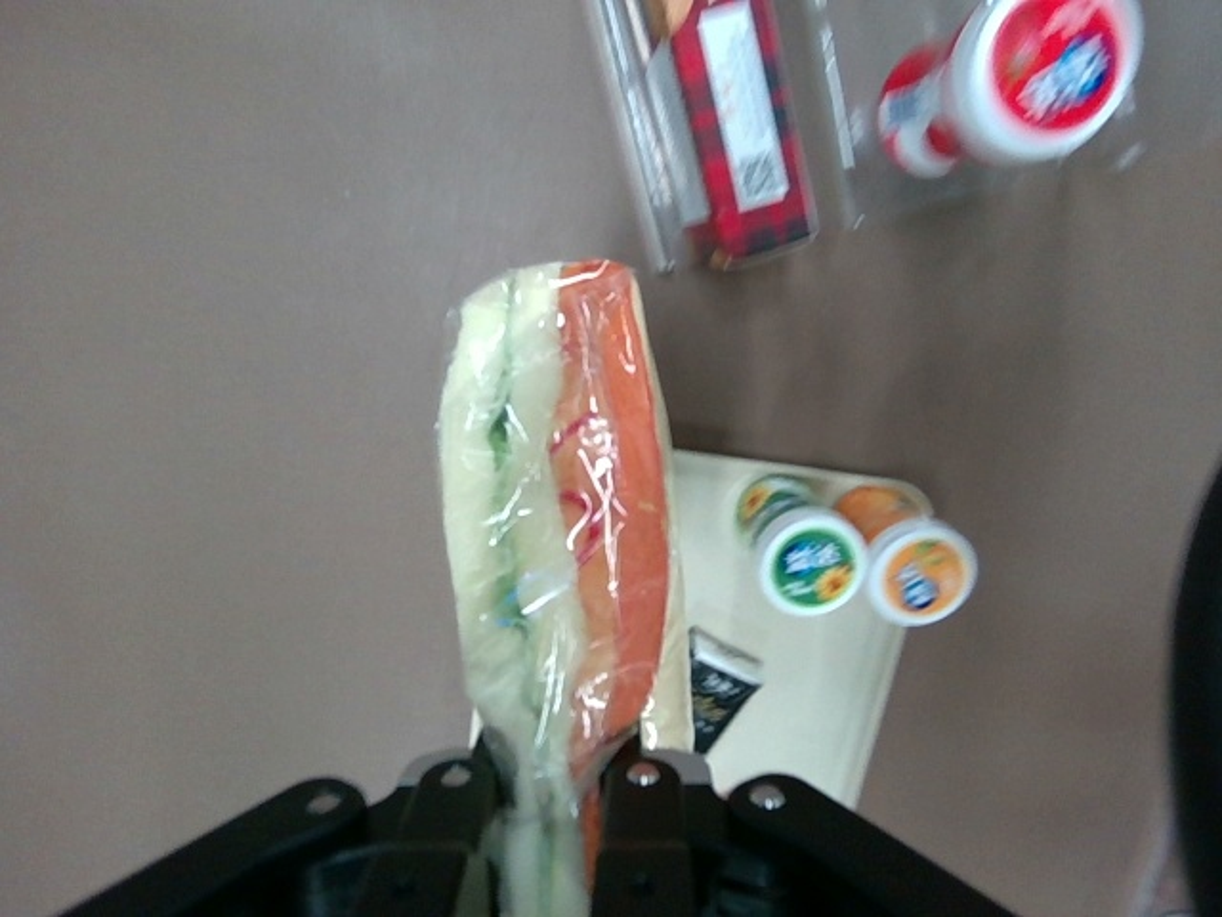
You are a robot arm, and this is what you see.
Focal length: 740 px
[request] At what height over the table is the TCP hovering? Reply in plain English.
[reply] To bring its tips level with the table, the hand must descend 28.9 cm.
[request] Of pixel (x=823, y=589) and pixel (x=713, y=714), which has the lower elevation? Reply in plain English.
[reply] Of pixel (x=823, y=589) and pixel (x=713, y=714), pixel (x=713, y=714) is lower.
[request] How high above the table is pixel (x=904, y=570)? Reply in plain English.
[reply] Measured up from the table, pixel (x=904, y=570) is at 8.5 cm.
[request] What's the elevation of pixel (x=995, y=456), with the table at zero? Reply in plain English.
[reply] Measured up from the table, pixel (x=995, y=456) is at 0.0 cm.
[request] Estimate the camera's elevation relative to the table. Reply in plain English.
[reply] The camera is 42.4 cm above the table.
